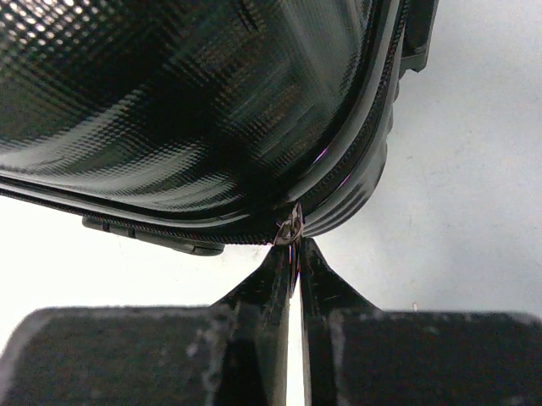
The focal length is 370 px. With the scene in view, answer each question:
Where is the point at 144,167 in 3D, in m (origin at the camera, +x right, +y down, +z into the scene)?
(-0.031, -0.009, 0.092)

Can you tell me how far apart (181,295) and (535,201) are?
0.795 feet

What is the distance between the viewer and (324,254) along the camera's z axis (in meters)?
0.236

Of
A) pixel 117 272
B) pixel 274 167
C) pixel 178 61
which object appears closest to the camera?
pixel 178 61

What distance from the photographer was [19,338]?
36 mm

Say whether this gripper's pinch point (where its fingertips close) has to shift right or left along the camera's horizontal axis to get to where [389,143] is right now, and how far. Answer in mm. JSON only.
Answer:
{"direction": "right", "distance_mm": 67}

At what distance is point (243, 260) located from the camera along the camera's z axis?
265 mm

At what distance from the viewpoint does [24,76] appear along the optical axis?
66 millimetres

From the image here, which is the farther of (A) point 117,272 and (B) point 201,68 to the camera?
(A) point 117,272

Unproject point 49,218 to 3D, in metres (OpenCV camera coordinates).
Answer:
(-0.199, 0.014, 0.340)

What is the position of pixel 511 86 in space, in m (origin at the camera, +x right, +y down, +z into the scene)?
(0.145, -0.070, 0.208)

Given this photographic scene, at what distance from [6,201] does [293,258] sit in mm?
357

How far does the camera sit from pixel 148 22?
0.213ft

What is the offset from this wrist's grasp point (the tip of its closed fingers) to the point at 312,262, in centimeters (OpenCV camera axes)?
(0.3, 0.1, -3.7)

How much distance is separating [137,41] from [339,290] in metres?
0.070

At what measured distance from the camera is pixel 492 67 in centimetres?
21.3

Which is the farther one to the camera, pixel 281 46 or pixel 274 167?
pixel 274 167

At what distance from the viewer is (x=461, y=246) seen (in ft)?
0.679

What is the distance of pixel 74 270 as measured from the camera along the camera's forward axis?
320 millimetres

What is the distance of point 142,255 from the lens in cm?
29.7

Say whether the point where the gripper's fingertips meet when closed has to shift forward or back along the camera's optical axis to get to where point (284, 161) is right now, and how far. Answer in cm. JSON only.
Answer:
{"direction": "back", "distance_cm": 3.4}

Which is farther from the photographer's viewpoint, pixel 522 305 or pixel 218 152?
pixel 522 305

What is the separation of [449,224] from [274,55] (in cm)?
17.2

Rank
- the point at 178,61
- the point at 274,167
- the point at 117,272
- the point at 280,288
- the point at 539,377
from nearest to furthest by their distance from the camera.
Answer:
the point at 539,377, the point at 178,61, the point at 280,288, the point at 274,167, the point at 117,272

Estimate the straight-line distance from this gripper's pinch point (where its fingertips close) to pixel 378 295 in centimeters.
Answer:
10.1
